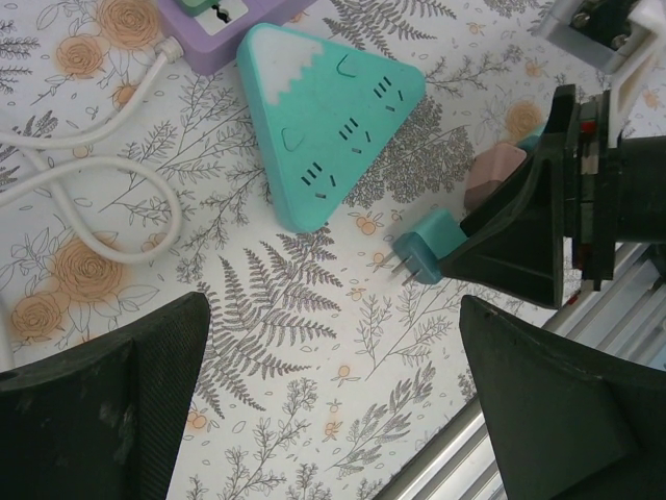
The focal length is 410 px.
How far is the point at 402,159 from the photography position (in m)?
0.33

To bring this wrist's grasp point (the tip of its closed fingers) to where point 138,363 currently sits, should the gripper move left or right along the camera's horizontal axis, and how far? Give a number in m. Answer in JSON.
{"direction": "left", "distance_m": 0.047}

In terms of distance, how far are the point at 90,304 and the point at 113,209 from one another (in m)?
0.06

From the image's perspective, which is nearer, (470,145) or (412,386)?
(412,386)

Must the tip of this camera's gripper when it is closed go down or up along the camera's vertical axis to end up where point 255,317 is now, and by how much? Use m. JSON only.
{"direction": "down", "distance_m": 0.028}

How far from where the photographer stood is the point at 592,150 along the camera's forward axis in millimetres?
188

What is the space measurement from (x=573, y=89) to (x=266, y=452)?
0.30 meters

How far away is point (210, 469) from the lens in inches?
10.86

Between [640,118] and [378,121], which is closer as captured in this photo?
[378,121]

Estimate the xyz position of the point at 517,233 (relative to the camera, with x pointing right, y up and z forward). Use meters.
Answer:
(0.108, 0.010, 0.232)

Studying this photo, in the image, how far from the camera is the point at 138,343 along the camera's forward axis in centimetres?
9.7

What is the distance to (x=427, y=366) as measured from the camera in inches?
12.68

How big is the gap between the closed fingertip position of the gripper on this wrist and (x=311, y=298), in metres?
0.15

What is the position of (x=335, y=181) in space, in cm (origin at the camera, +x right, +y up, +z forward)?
(0.4, 4.7, 27.9)

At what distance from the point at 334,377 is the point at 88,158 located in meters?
0.23

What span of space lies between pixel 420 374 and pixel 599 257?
0.16 metres

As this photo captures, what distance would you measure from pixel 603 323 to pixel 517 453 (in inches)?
13.37

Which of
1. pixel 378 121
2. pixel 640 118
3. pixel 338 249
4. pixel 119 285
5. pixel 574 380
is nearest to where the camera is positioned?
pixel 574 380

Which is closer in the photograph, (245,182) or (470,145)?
(245,182)

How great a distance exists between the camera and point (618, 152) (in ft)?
0.61

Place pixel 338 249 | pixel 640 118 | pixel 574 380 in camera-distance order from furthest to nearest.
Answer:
pixel 640 118, pixel 338 249, pixel 574 380

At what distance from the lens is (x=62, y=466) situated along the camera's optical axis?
0.232 feet

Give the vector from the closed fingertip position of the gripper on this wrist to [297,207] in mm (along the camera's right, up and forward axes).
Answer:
(-22, 47, 119)

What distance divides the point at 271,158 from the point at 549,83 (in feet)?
0.92

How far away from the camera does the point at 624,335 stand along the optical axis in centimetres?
37.7

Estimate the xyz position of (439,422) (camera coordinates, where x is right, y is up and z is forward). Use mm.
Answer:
(88, -136, 322)

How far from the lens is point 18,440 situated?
0.200 ft
